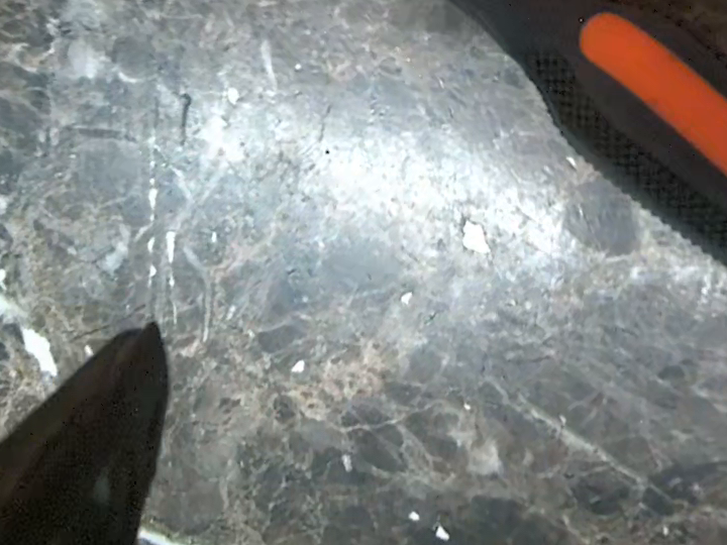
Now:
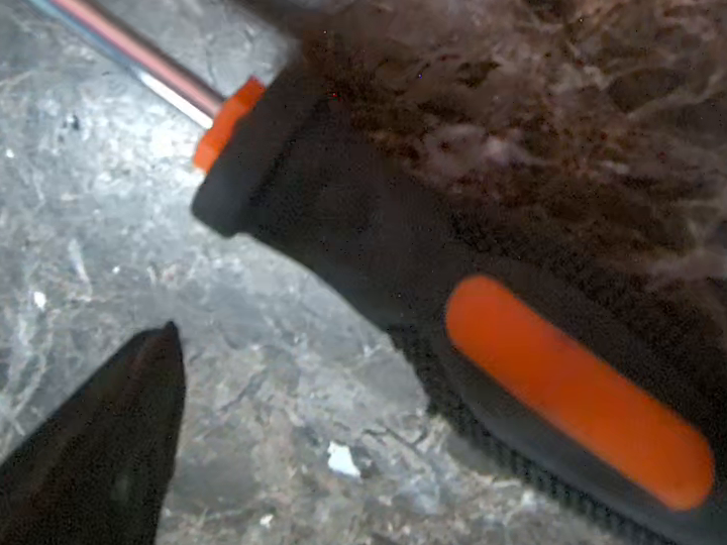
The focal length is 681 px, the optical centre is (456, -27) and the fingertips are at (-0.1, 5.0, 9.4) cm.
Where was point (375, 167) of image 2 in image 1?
out of view
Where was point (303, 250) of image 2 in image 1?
out of view
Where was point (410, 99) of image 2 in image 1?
out of view
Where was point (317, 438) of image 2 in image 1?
[454, 218]
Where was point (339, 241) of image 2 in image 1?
out of view
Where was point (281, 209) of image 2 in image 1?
out of view
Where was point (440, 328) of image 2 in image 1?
[576, 47]
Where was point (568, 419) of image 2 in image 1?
[679, 120]
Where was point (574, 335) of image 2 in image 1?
[686, 61]
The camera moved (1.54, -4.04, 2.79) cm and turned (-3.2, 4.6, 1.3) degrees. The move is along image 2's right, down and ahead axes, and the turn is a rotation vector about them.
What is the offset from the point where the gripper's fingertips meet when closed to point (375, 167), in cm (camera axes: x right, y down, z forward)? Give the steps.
In image 1: out of view, so can't triangulate
Estimated depth ~ 10.1 cm
Right of the camera ~ -1.2 cm
Down from the camera ~ 2.7 cm
Offset = (right, down, depth) - fingertips = (-1.2, 2.7, 10.1) - (-0.1, 5.0, 9.4) = (-1.1, -2.3, 0.7) cm
Between the fingers? no
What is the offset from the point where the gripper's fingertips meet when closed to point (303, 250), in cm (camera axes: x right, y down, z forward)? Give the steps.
In image 1: out of view, so can't triangulate
Estimated depth ~ 9.9 cm
Right of the camera ~ -2.2 cm
Down from the camera ~ 3.8 cm
Offset = (right, down, depth) - fingertips = (-2.2, 3.8, 9.9) - (-0.1, 5.0, 9.4) = (-2.1, -1.2, 0.5) cm
Between the fingers? maybe
